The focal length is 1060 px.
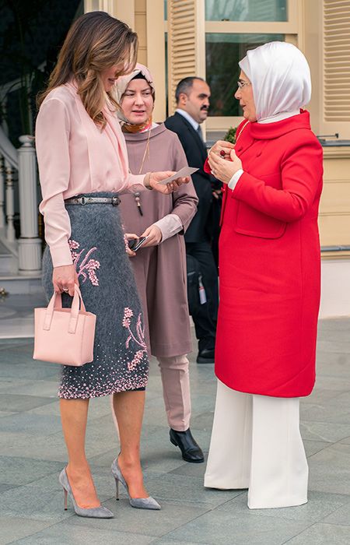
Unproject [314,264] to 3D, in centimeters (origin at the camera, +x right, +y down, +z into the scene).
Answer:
(50, -3, 382)

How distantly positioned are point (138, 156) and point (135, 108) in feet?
0.65

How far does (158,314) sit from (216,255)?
266cm

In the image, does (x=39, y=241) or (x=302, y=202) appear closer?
(x=302, y=202)

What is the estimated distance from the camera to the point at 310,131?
12.3ft

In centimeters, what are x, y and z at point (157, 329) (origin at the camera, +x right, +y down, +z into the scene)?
(-7, 23, 433)

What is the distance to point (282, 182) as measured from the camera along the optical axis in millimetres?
3689

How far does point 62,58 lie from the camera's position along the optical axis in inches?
144

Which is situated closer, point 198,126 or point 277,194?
point 277,194

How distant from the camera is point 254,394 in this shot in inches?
151

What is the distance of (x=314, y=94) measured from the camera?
352 inches

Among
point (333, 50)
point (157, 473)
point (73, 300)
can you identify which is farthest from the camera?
point (333, 50)

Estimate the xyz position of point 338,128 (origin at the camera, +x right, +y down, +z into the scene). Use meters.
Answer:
(1.37, -1.20, 8.85)

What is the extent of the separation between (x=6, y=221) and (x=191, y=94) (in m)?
5.15

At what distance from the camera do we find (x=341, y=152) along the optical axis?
8.79 meters

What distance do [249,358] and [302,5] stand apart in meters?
5.74

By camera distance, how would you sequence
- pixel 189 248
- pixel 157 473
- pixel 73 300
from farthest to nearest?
pixel 189 248 > pixel 157 473 > pixel 73 300

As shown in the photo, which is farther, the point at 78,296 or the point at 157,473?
the point at 157,473

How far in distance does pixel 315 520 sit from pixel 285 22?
19.8 feet

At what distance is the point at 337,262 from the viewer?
28.7 feet

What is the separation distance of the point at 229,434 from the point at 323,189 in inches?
199

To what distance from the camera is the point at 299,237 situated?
12.3 feet

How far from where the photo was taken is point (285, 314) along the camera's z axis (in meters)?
3.78
